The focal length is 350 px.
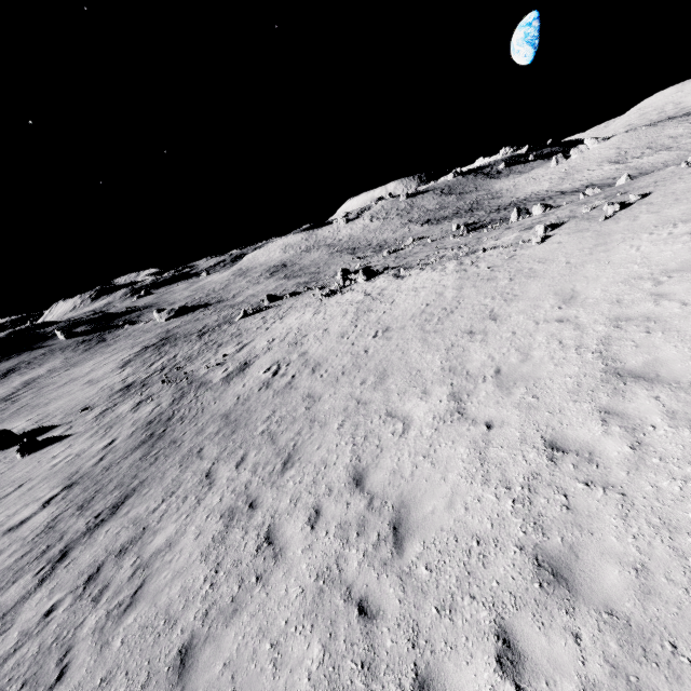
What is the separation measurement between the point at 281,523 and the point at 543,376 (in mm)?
6671

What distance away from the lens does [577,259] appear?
1196 centimetres

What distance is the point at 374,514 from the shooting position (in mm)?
6633

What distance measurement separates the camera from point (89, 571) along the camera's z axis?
27.9 feet

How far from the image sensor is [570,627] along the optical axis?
3951mm

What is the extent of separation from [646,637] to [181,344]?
41133 mm

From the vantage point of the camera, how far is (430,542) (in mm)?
5641

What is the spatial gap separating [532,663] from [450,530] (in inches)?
75.5

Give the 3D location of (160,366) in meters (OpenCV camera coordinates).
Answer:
(-16.66, 1.89, 31.08)

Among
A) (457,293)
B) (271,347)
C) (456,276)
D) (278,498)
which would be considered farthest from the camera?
(271,347)

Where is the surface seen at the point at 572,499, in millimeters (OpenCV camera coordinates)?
(3407, 2307, 5180)

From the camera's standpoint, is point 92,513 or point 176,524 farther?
point 92,513

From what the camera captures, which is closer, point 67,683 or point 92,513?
point 67,683

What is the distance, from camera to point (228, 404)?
1530cm

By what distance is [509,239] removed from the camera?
1956cm

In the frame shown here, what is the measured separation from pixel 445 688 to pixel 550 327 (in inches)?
322

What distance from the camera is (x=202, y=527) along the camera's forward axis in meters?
8.40

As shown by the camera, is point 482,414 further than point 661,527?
Yes

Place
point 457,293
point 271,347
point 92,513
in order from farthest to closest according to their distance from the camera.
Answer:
1. point 271,347
2. point 457,293
3. point 92,513

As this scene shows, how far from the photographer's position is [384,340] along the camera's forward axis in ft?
47.2

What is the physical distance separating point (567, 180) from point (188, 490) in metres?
81.7

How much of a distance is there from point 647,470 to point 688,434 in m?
0.89

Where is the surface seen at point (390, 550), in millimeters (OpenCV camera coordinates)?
(757, 3456, 5836)
